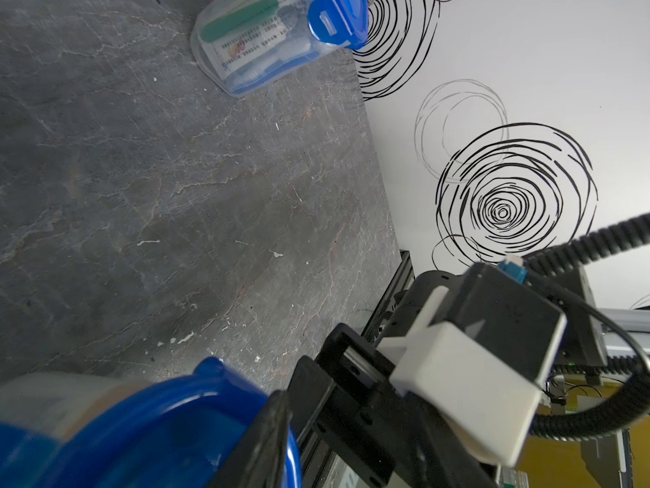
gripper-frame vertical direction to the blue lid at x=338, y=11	Up
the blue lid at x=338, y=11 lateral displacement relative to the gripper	Left by 5mm
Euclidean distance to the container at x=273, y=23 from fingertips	252mm
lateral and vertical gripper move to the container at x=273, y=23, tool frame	Left by 57mm and up by 127mm
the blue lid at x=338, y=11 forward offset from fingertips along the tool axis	190mm
